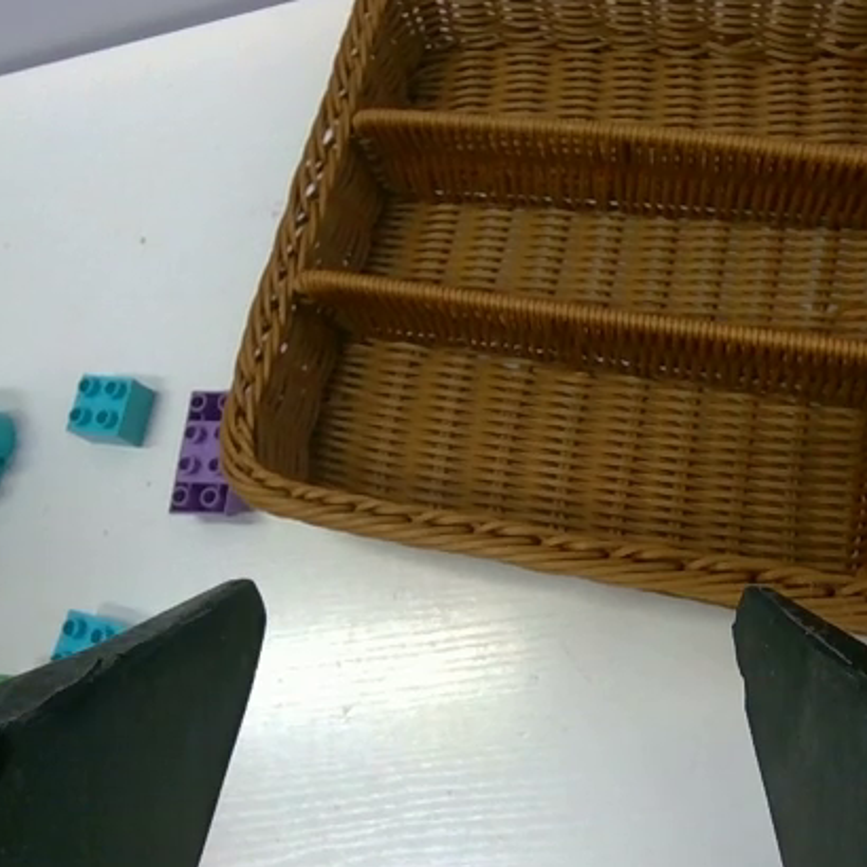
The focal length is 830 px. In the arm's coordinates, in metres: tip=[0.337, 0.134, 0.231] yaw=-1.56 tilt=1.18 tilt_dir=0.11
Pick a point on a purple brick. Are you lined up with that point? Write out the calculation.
Purple brick: pixel (199, 485)
Going straight down, the gripper lands at: (633, 691)
Error right in the image: about -0.200 m
Error up in the image: about 0.095 m
Image right, in the arm's axes = (cos(yaw), sin(yaw)) = (cos(-1.56), sin(-1.56)) = (0.011, -1.000)
Image up, in the arm's axes = (-sin(yaw), cos(yaw)) = (1.000, 0.011)
Move = error right * image right + error up * image up = -0.200 * (0.011, -1.000) + 0.095 * (1.000, 0.011) = (0.093, 0.201) m
Goal = tip + move = (0.337, 0.134) + (0.093, 0.201) = (0.430, 0.335) m
Length of the move = sqrt(0.093^2 + 0.201^2) = 0.221 m
Lined up (within 0.02 m)? 0.221 >= 0.02, so no
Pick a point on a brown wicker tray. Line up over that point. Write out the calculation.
Brown wicker tray: pixel (588, 322)
Going straight down, the gripper lands at: (633, 691)
Error right in the image: about -0.007 m
Error up in the image: about 0.143 m
Image right, in the arm's axes = (cos(yaw), sin(yaw)) = (cos(-1.56), sin(-1.56)) = (0.011, -1.000)
Image up, in the arm's axes = (-sin(yaw), cos(yaw)) = (1.000, 0.011)
Move = error right * image right + error up * image up = -0.007 * (0.011, -1.000) + 0.143 * (1.000, 0.011) = (0.143, 0.009) m
Goal = tip + move = (0.337, 0.134) + (0.143, 0.009) = (0.480, 0.143) m
Length of the move = sqrt(0.143^2 + 0.009^2) = 0.143 m
Lined up already (within 0.02 m)? 0.143 >= 0.02, so no
